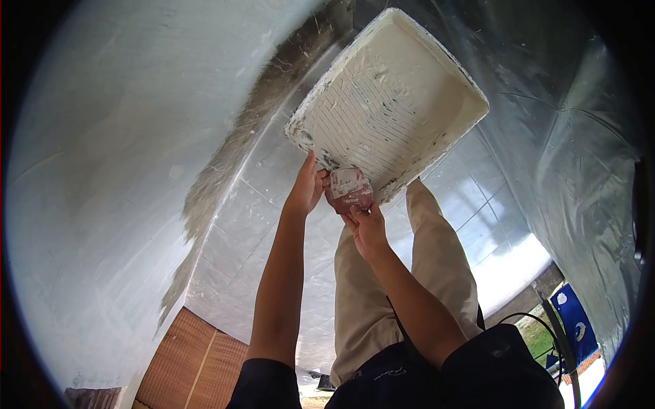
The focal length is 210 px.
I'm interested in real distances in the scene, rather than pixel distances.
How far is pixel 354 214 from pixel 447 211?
0.796 metres

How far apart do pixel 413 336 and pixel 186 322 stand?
2.618 m

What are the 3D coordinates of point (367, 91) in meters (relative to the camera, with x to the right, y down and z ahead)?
(0.082, -0.243, 0.375)

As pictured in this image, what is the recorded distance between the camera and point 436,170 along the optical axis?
88.9 cm

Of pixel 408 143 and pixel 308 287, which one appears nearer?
pixel 408 143

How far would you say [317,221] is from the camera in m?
1.096

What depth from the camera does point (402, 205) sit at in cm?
100.8

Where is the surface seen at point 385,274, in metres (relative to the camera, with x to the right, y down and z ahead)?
(0.107, 0.120, 0.365)

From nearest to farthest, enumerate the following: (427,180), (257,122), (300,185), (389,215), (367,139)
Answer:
(300,185), (367,139), (257,122), (427,180), (389,215)

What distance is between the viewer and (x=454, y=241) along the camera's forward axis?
1.598 ft

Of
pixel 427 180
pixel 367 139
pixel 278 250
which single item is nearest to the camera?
pixel 278 250

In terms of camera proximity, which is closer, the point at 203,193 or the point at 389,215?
the point at 203,193

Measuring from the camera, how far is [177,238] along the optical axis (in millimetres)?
648

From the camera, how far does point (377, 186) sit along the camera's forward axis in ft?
1.552

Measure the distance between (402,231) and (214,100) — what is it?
1.012 metres

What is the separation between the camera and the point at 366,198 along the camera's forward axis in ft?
1.448

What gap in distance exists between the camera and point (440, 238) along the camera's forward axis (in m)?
0.505

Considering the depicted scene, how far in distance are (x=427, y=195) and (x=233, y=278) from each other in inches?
55.65

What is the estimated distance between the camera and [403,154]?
427 millimetres

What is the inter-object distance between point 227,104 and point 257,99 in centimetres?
16.3

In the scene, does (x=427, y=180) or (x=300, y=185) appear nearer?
(x=300, y=185)

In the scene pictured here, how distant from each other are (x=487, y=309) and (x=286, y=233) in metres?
2.172

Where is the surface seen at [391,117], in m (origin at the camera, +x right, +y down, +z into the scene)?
(0.135, -0.195, 0.395)
